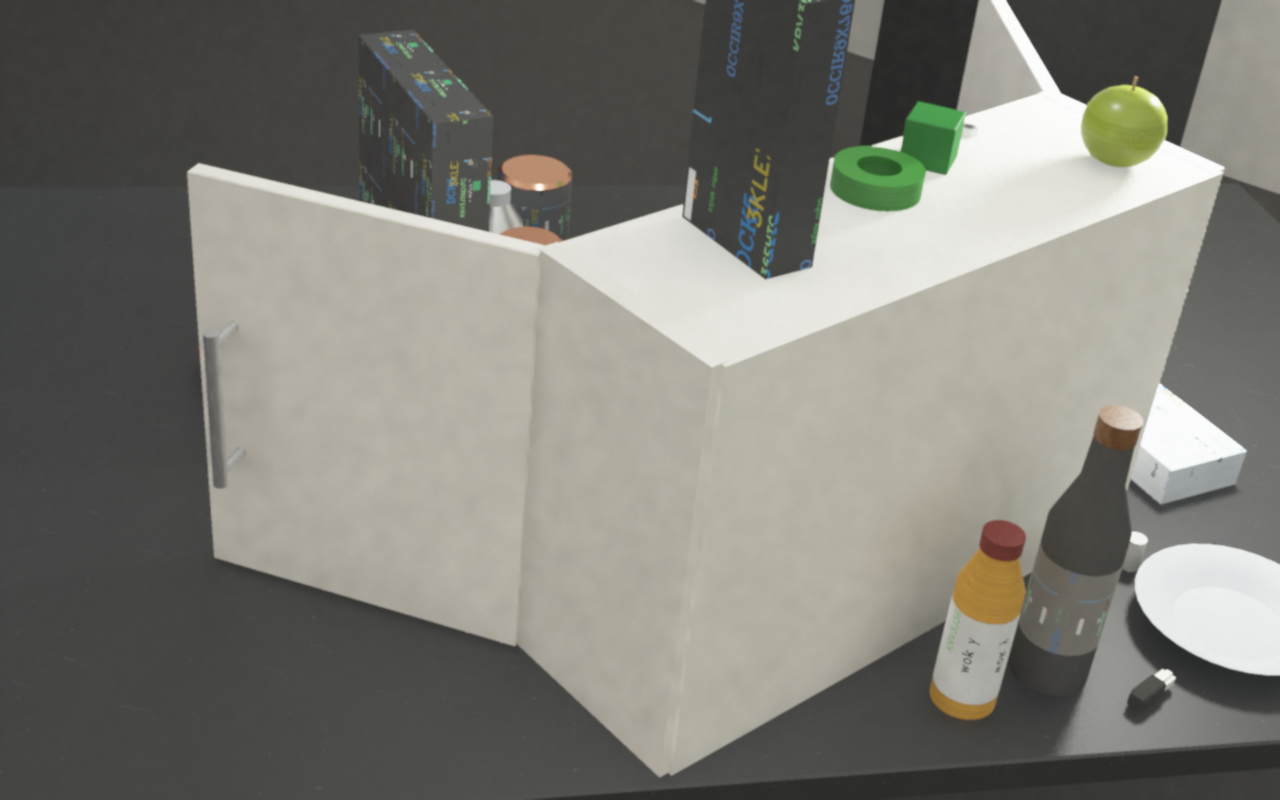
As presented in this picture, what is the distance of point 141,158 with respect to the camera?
3.257 metres

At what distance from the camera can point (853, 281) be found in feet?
3.504

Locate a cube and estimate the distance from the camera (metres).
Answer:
(933, 136), 1.200 metres

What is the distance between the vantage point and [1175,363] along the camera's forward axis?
1677 millimetres

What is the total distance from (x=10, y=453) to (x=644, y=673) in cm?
60.6

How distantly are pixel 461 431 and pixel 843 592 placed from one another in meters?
0.292

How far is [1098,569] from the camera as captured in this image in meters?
1.186

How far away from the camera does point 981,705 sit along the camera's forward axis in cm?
121.7

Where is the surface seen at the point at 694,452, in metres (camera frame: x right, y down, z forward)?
(0.033, 0.031, 1.005)

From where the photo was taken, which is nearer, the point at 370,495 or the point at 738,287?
the point at 738,287

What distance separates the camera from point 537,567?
3.912 feet

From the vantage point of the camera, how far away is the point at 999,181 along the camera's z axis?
1.212m

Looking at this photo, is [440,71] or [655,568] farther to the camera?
[440,71]

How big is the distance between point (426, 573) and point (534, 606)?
0.087 meters

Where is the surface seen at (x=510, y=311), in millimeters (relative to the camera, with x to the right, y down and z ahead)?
(-84, -58, 1092)

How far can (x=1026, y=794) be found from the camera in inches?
80.30

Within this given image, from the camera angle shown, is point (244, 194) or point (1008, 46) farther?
point (1008, 46)

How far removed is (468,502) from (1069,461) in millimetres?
480
